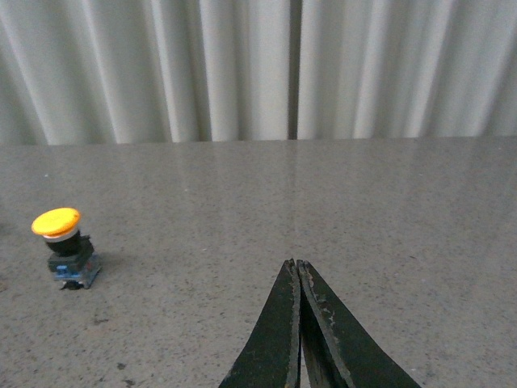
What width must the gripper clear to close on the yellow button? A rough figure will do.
4 centimetres
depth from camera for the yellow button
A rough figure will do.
29 centimetres
